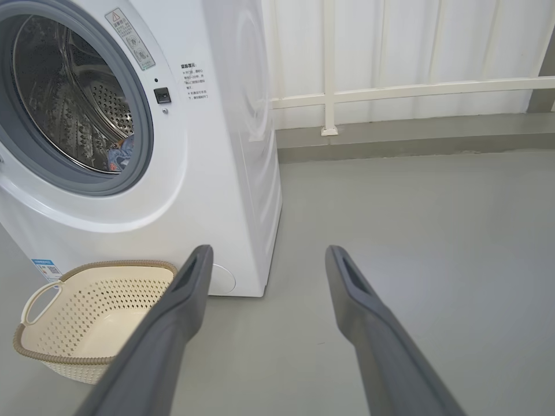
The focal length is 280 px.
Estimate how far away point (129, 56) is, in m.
0.378
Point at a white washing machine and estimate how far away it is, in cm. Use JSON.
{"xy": [102, 94], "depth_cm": 68.4}
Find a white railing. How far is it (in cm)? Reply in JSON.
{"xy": [379, 94], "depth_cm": 106.6}
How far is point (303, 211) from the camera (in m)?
0.871
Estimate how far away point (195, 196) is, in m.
0.470
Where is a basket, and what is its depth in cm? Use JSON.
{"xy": [73, 338], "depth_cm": 57.7}
